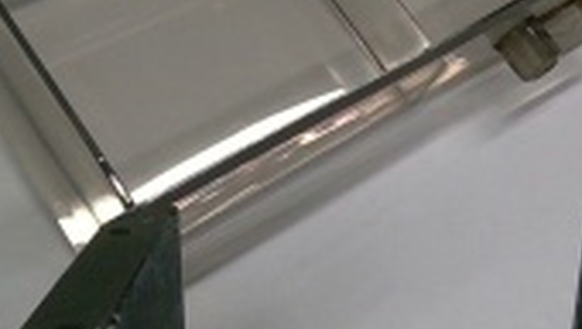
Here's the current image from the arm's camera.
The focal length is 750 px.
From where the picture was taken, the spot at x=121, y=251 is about 0.084 metres away.
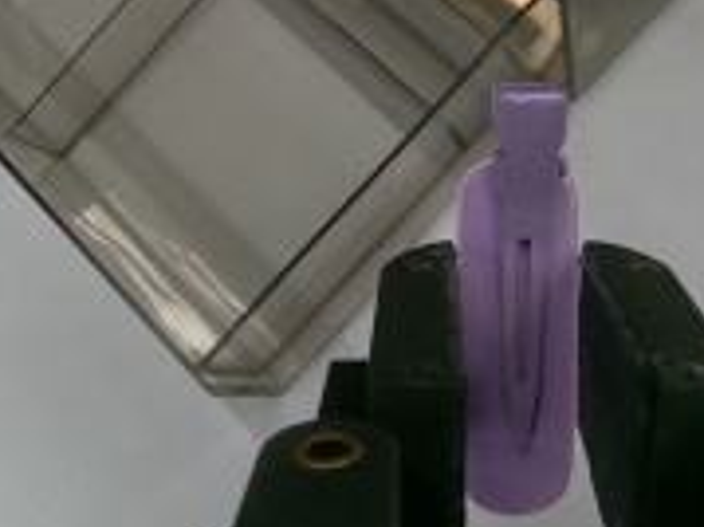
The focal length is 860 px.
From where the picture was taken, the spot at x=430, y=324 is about 0.083 metres away.
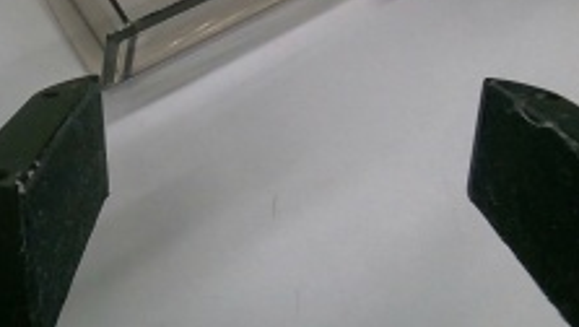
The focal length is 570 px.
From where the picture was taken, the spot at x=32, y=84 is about 0.139 metres away.
